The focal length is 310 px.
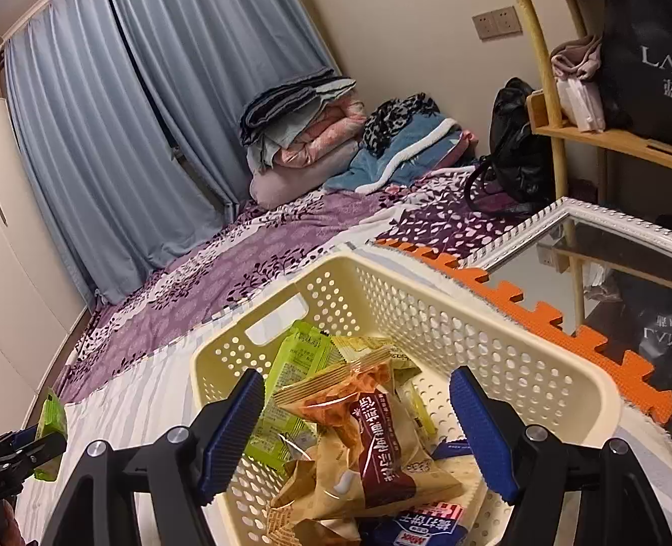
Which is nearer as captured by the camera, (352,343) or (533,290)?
(352,343)

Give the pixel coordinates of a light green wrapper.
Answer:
(287,376)

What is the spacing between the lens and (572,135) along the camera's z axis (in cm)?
37.1

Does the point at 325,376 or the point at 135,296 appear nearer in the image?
the point at 325,376

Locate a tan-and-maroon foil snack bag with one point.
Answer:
(378, 456)

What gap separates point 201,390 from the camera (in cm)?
23.3

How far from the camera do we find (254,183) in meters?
1.44

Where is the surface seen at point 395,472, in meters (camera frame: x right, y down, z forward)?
(0.028, 0.098, 0.127)

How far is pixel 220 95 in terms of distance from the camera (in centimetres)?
142.4

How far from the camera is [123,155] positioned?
1247mm

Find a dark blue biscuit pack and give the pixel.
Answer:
[419, 536]

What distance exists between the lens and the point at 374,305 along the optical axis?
0.31 metres

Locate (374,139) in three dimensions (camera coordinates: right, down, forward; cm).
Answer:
(14.2, -52.1, 112.1)

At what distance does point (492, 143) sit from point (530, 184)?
20.3 centimetres

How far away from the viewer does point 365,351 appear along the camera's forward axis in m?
0.27

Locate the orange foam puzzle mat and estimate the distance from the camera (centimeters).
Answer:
(535, 315), 26.8 centimeters

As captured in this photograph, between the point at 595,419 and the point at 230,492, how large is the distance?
0.20 m

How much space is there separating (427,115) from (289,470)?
125.0 cm

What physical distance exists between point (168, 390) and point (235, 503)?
15.52 inches

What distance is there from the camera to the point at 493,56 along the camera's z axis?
2.248 feet

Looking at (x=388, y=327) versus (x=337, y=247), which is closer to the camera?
(x=388, y=327)
